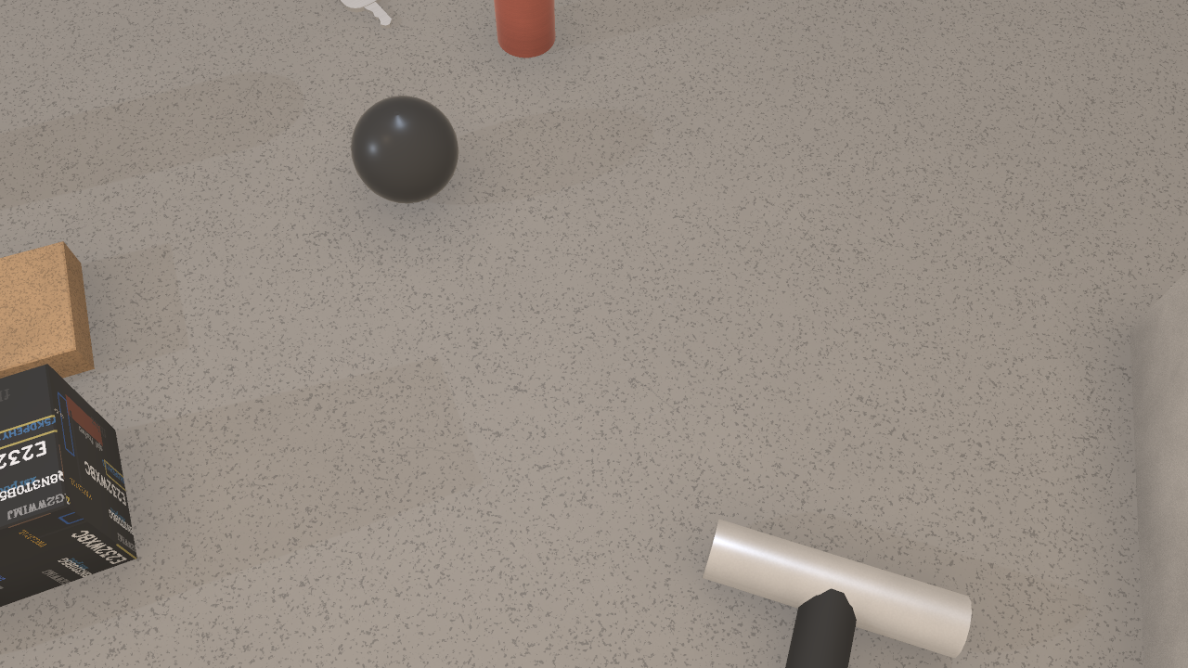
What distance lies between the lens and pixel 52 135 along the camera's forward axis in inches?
21.89

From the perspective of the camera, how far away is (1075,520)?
45.0 cm

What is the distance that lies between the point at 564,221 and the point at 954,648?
0.286 m

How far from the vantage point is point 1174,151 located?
0.561m

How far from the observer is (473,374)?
48.3cm

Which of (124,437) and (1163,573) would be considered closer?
(1163,573)

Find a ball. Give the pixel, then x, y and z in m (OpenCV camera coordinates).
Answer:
(405,149), at (-0.096, -0.094, 0.490)

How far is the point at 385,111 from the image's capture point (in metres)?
0.494

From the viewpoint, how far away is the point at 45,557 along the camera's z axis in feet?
1.316

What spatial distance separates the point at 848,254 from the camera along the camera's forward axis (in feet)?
1.714

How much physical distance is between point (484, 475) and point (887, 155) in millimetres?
297

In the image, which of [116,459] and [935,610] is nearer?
[935,610]

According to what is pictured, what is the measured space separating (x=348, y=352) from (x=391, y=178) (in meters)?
0.092

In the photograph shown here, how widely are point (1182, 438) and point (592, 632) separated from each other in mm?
274

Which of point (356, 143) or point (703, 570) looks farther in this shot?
point (356, 143)

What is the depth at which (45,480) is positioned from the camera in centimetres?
37.9

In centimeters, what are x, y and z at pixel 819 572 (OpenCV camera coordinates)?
(9.6, 10.1, 40.9)

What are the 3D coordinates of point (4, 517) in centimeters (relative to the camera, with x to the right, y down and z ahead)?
(-22.7, 7.1, 37.2)
